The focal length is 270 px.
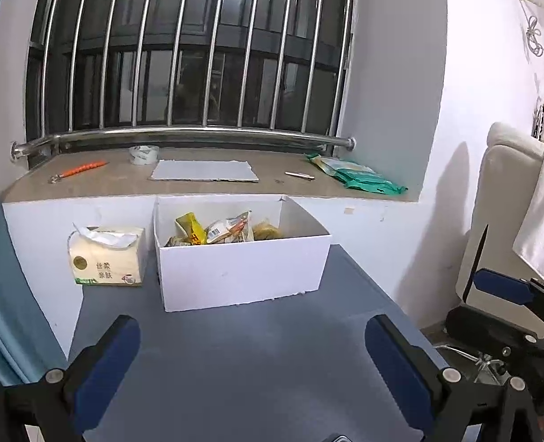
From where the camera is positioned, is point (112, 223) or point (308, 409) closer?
point (308, 409)

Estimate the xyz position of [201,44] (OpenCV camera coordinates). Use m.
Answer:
(-0.239, -0.639, 0.817)

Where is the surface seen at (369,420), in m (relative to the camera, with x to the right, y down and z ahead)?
(0.129, 0.247, 0.262)

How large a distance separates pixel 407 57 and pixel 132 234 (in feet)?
3.212

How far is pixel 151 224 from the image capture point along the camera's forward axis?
1.786ft

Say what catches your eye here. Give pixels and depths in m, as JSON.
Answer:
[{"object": "blue-grey table", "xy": [242, 374], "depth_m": 0.314}, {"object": "grey sheet", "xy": [206, 172], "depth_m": 0.704}, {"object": "tissue pack", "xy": [108, 256], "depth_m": 0.394}, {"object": "white cardboard box", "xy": [242, 270], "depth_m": 0.414}]

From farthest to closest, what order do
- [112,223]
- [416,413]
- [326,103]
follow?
1. [326,103]
2. [112,223]
3. [416,413]

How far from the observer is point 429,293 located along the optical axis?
1.059m

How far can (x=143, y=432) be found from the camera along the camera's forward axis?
8.19 inches

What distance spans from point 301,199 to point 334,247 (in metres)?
0.151

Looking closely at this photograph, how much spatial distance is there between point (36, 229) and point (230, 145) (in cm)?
80.7

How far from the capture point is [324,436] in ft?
0.791

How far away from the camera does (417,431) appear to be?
0.240 metres

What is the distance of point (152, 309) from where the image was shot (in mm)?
390

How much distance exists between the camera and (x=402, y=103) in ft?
2.649

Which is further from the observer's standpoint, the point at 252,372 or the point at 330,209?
the point at 330,209

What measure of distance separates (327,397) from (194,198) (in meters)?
0.436

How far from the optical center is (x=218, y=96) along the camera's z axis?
0.920 meters
